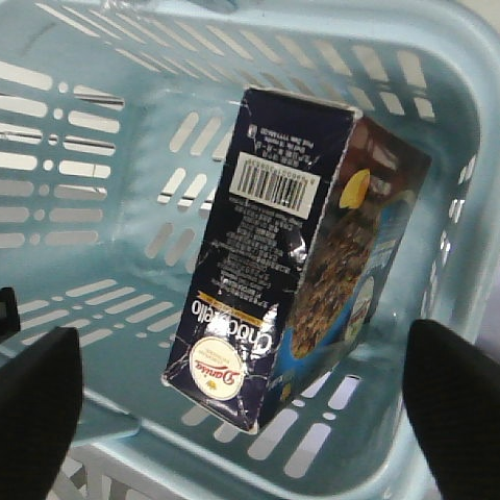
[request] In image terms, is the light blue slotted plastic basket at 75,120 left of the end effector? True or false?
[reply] true
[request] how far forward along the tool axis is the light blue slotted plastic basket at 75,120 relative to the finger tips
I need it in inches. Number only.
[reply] 9.6
